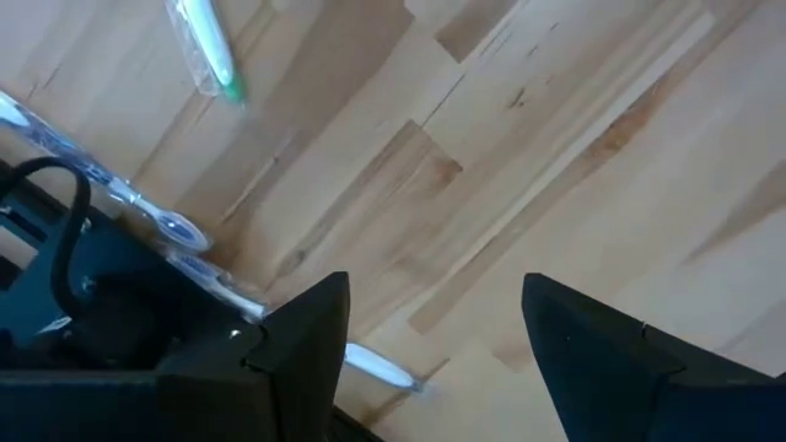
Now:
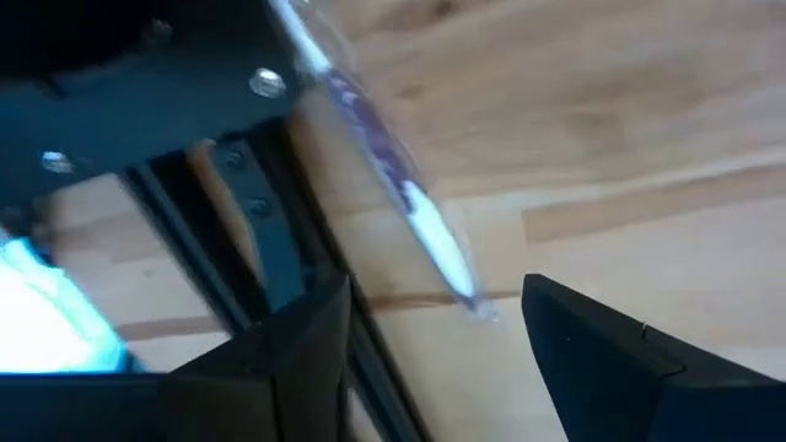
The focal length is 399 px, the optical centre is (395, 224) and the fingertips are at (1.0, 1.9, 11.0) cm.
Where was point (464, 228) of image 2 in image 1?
[383, 348]
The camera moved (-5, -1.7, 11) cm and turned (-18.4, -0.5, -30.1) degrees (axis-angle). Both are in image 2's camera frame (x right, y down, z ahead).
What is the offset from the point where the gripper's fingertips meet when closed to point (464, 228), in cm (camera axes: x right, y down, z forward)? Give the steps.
Same point in image 1: (383, 348)
Lens distortion: small
With the camera's turn undone = (383, 348) rotated by (18.4, 0.5, 30.1) degrees = (361, 201)
Shift in x = 361 − 464 = -103 px
Pixels from centre = 361 − 395 = -34 px
Depth = (focal length × move right − pixels from centre × move ahead) / shift = (399 × (-5) − (-34) × 11) / (-103) = (-1995 − (-374)) / (-103) = -1621 / (-103) = 15.7 cm
Right of the camera = (x − centre x) × depth / focal length = (464 − 395) × 15.7 / 399 = 2.7 cm
Down from the camera = (y − centre y) × depth / focal length = (228 − 224) × 15.7 / 399 = 0.2 cm
From the fingertips = (right, down, depth) − fingertips = (2.7, 0.2, 15.7) − (1.0, 1.9, 11.0) = (1.7, -1.7, 4.7) cm
If I closed now, would that point be between the fingertips? no
